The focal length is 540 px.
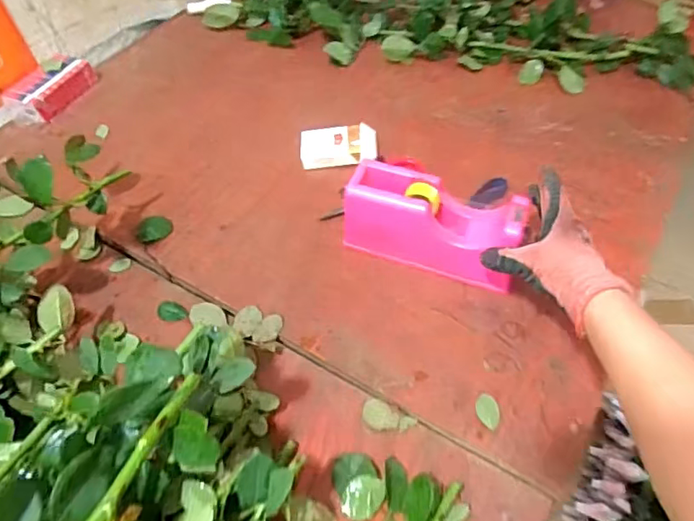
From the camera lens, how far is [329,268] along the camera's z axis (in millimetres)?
646

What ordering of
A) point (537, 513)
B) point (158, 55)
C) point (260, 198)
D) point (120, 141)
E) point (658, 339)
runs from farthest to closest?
point (158, 55), point (120, 141), point (260, 198), point (537, 513), point (658, 339)

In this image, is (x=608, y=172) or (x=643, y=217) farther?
(x=608, y=172)

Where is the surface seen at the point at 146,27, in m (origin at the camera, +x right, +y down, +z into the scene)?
(-0.388, -0.451, 1.055)

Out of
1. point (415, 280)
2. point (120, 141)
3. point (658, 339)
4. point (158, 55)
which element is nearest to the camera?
point (658, 339)

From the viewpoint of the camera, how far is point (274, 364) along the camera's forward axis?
57.5cm

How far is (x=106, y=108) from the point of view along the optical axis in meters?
0.872

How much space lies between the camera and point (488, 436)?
20.15 inches

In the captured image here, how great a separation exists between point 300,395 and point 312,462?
0.227ft

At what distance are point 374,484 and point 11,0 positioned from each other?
87.8 centimetres

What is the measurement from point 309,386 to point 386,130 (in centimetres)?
41.3

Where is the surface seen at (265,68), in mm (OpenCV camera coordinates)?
(-139, -325, 923)

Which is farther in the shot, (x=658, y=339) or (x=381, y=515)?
(x=381, y=515)

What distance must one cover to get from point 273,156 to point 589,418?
51.4 centimetres

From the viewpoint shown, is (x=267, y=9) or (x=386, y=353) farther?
(x=267, y=9)

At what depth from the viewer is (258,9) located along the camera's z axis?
1023mm

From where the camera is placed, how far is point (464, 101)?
2.823 ft

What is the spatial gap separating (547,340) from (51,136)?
2.478 ft

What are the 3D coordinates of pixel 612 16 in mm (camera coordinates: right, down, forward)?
(504, -463, 1033)

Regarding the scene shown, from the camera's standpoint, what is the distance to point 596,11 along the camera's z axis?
1.040m

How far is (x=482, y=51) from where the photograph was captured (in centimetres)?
92.9

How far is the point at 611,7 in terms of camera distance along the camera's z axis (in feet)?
3.399

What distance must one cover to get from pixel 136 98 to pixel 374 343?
1.959ft
